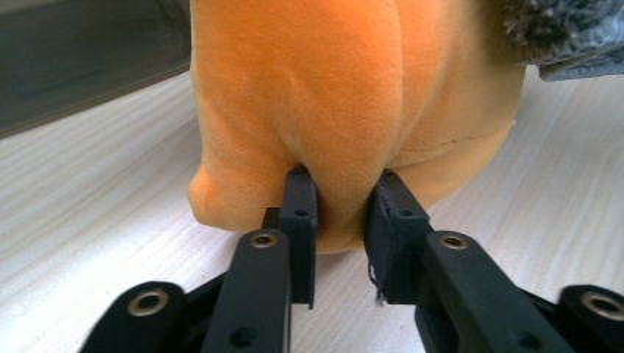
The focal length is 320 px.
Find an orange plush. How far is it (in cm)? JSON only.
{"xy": [352, 87], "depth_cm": 7.8}
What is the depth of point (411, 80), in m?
0.10
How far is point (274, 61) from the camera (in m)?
0.10
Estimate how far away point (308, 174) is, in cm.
9.6
